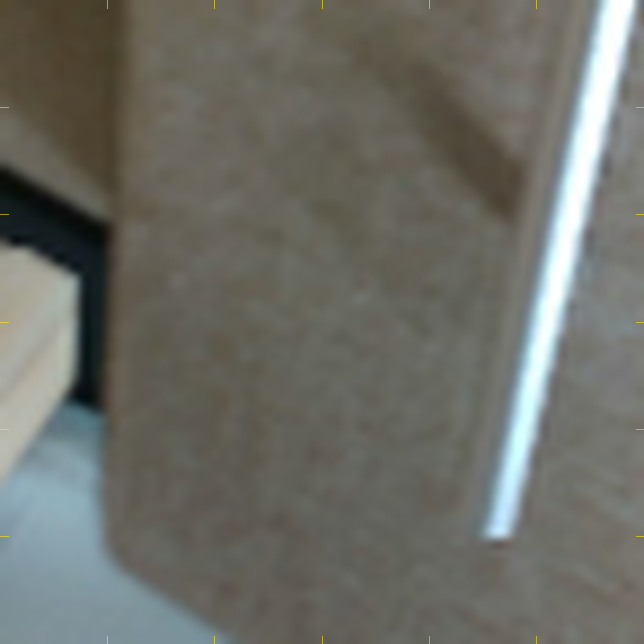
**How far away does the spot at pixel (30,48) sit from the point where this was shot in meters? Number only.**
0.394

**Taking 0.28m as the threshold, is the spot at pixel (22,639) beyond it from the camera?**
Yes

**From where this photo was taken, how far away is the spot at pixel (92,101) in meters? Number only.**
0.391

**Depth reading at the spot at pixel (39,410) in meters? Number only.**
0.789

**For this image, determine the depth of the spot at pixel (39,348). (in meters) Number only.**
0.767

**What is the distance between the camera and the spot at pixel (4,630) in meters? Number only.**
0.699

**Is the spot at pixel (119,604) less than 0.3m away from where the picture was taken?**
No

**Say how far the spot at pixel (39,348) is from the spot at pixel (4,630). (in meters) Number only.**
0.151

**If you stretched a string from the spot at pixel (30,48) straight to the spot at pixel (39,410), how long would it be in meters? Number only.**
0.425

